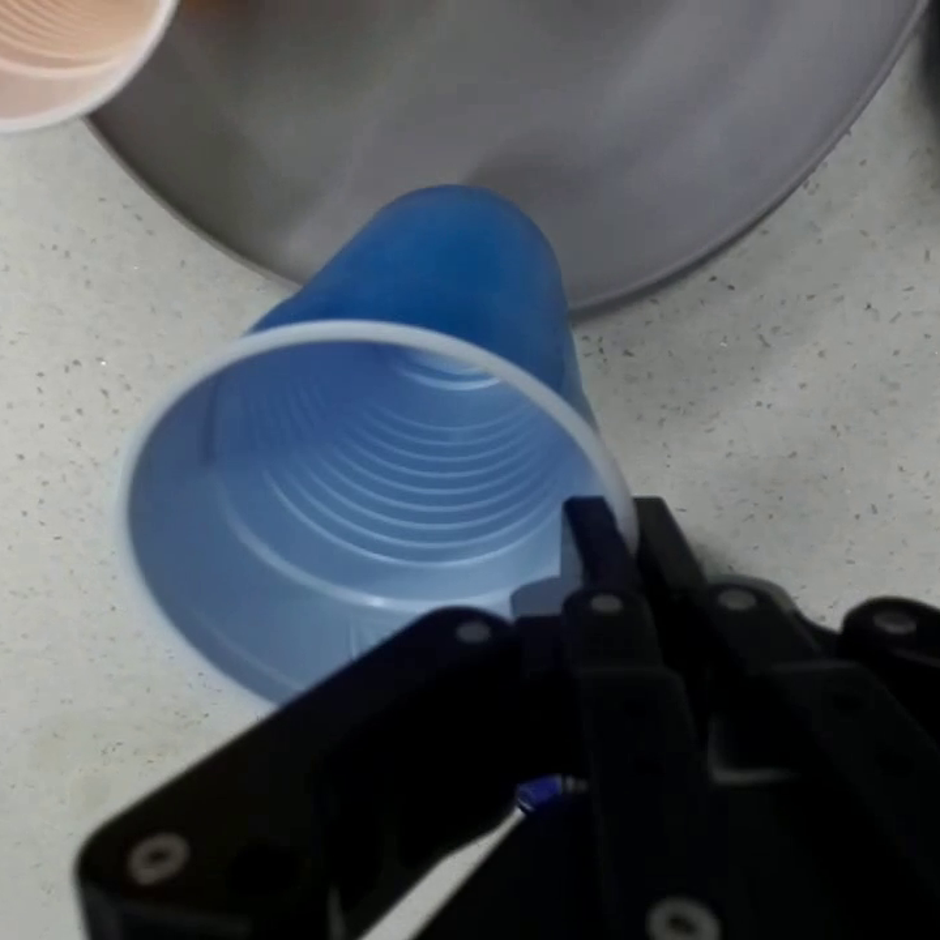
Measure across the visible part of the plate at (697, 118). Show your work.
Real size ~ 21.4 cm
Edge pixels: (119, 156), (825, 156)
Apparent size = 825 - 119 = 706 px
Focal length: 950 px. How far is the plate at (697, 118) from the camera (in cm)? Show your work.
Depth = focal length * real size / apparent size = 950 * 21.4 / 706 = 28.8 cm
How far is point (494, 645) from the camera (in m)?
0.115
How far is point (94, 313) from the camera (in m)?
0.338
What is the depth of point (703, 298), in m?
0.319
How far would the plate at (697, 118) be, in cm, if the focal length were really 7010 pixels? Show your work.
Depth = focal length * real size / apparent size = 7010 * 21.4 / 706 = 212.5 cm
